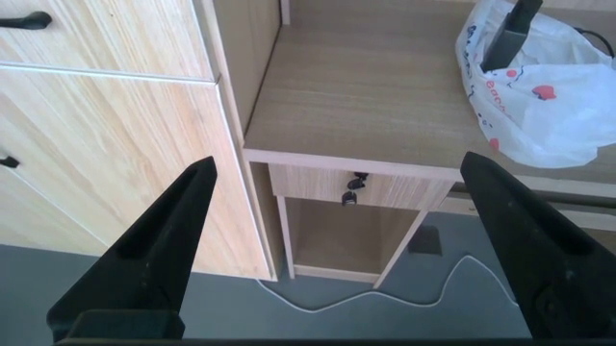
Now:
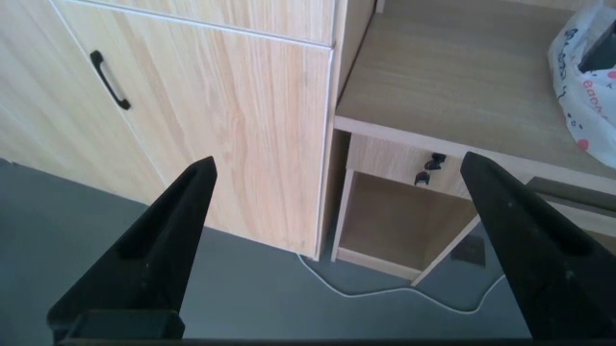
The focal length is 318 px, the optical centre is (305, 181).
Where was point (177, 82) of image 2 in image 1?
[62, 133]
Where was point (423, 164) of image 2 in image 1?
[346, 184]
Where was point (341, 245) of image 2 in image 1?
[296, 263]
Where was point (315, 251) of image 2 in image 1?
[269, 273]
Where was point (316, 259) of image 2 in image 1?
[274, 279]
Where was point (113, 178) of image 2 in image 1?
[33, 233]
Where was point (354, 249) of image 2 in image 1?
[310, 264]
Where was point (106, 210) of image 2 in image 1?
[37, 265]
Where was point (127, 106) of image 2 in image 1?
[15, 163]
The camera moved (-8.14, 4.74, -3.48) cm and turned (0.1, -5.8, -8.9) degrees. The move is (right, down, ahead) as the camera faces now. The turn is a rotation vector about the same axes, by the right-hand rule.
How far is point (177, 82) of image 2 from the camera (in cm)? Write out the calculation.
Match in image 1: (62, 133)
Lens distortion: small
With the camera's turn undone = (62, 133) rotated by (-0.1, 5.8, 8.9) degrees = (119, 105)
Parallax in x = 119 − 177 = -58 px
Pixels from centre = 119 − 305 = -186 px
Depth = (focal length × move right − pixels from centre × move ahead) ÷ parallax = (318 × (-8.14) − (-186) × (-3.48)) ÷ (-58) = (-2588.52 − 647.28) ÷ (-58) = -3235.8 ÷ (-58) = 55.8 cm
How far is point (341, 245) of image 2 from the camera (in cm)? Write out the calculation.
Match in image 1: (296, 263)
Lens distortion: small
With the camera's turn undone = (296, 263) rotated by (-0.1, 5.8, 8.9) degrees = (315, 264)
Parallax in x = 315 − 341 = -26 px
Pixels from centre = 315 − 305 = 10 px
Depth = (focal length × move right − pixels from centre × move ahead) ÷ parallax = (318 × (-8.14) − 10 × (-3.48)) ÷ (-26) = (-2588.52 − (-34.8)) ÷ (-26) = -2553.72 ÷ (-26) = 98.2 cm
